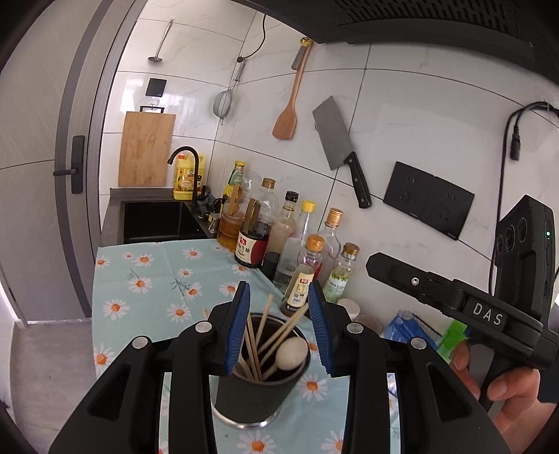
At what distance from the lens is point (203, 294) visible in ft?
1.551

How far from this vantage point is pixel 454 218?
286 millimetres

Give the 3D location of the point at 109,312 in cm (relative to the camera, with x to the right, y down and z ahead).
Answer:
(-35.2, 16.3, 31.8)

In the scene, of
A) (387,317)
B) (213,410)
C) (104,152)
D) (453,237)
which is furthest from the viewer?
(104,152)

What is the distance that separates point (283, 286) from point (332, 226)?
0.703 feet

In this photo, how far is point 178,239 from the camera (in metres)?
1.019

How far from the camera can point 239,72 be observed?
0.812 m

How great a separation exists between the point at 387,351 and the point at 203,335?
7.1 centimetres

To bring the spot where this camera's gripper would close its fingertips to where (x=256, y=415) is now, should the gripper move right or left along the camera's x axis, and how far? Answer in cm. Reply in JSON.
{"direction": "left", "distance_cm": 3.1}

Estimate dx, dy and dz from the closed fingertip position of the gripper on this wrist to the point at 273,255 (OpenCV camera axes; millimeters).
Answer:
(-20, 24, 455)

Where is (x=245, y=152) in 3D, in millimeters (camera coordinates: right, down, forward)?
(-140, -317, 797)

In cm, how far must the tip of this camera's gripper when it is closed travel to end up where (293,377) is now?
11.7

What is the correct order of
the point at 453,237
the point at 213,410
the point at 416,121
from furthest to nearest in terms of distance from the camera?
the point at 416,121
the point at 453,237
the point at 213,410

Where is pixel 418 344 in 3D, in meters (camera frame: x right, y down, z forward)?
(0.054, 0.043, 0.063)

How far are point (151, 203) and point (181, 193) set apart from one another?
0.528 ft

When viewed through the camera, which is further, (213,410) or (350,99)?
(350,99)

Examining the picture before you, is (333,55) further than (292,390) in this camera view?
Yes

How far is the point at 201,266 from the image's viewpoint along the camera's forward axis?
568mm

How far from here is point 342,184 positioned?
1.566 ft

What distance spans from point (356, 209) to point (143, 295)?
1.698 feet

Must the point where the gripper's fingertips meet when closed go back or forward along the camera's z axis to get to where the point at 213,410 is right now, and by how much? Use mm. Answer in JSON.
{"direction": "forward", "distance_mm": 99}

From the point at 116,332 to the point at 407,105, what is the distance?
726 mm

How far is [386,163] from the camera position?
388mm

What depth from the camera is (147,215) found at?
89.9cm

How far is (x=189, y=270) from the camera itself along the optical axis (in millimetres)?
538

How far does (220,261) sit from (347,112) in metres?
0.531

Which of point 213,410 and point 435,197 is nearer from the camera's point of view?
point 213,410
